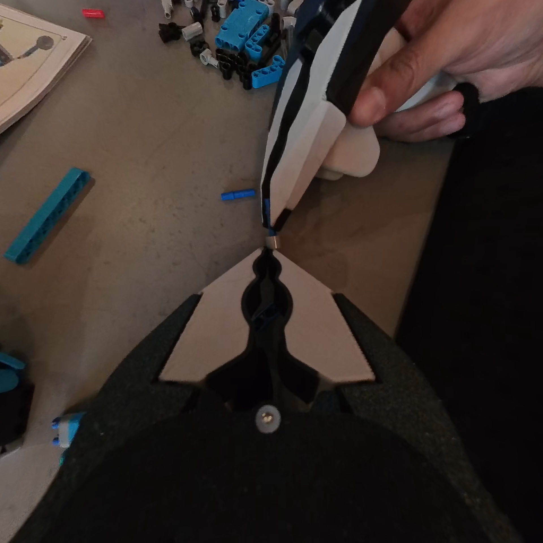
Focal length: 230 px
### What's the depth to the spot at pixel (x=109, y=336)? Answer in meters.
0.137 meters

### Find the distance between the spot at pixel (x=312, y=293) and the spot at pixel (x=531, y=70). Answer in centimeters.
19.5 centimeters

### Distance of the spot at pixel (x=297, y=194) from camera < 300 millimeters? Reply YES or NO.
YES

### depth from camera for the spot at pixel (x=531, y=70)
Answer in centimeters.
13.7 centimeters

